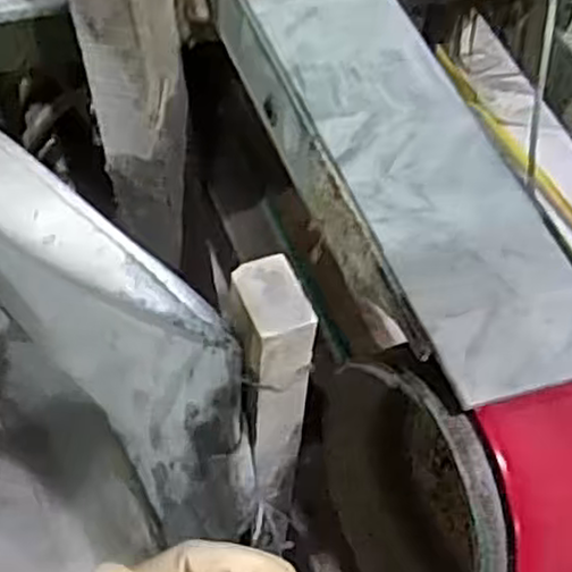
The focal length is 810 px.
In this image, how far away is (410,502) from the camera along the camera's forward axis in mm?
829

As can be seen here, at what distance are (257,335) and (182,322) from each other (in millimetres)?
101

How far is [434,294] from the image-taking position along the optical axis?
68.4cm

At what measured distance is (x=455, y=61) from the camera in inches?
79.98

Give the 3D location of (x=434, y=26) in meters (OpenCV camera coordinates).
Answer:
(0.279, -0.495, 1.776)

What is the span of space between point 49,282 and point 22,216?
0.166 meters

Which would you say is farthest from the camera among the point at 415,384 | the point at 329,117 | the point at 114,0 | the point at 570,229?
the point at 570,229

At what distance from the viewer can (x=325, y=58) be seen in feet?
2.703

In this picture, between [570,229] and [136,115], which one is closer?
[136,115]

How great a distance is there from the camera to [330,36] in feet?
2.747

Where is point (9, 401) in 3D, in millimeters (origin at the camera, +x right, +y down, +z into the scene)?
(-479, 197, 1351)

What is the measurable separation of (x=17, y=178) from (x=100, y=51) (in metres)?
0.181

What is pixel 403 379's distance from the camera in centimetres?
67.4

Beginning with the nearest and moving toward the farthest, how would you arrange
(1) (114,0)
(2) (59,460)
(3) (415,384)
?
(3) (415,384)
(1) (114,0)
(2) (59,460)

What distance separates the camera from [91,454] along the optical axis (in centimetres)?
115.9

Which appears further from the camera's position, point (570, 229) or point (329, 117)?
point (570, 229)

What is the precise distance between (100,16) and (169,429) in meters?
0.432

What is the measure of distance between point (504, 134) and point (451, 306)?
1.505 metres

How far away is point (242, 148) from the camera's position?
42.62 inches

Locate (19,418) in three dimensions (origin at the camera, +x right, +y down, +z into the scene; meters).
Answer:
(-0.463, 0.228, 1.352)

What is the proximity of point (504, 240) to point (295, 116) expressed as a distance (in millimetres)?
221

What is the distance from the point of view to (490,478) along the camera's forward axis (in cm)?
61.8

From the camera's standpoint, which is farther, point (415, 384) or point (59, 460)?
point (59, 460)
